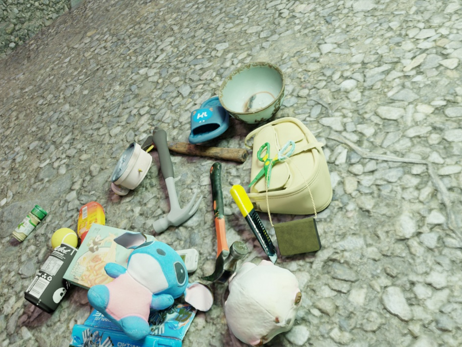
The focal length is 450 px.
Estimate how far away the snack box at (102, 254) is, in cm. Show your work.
Edges: (118, 228), (86, 288)
Physical size ≈ 14.8 cm
Size in the image = √((118 - 86)² + (288 - 228)²) = 68 px
Depth = focal length × physical size / size in the image = 450 × 14.8 / 68 = 97.9 cm
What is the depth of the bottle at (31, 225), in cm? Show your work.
Edges: (42, 208), (15, 239)
Physical size ≈ 11.6 cm
Size in the image = √((42 - 15)² + (239 - 208)²) = 41 px
Depth = focal length × physical size / size in the image = 450 × 11.6 / 41 = 127.3 cm
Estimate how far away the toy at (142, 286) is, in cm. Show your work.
Edges: (116, 237), (205, 311)
Physical size ≈ 21.4 cm
Size in the image = √((205 - 116)² + (311 - 237)²) = 116 px
Depth = focal length × physical size / size in the image = 450 × 21.4 / 116 = 83.0 cm
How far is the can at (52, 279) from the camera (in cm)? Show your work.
Edges: (74, 247), (36, 306)
Physical size ≈ 16.1 cm
Size in the image = √((74 - 36)² + (306 - 247)²) = 70 px
Depth = focal length × physical size / size in the image = 450 × 16.1 / 70 = 103.5 cm
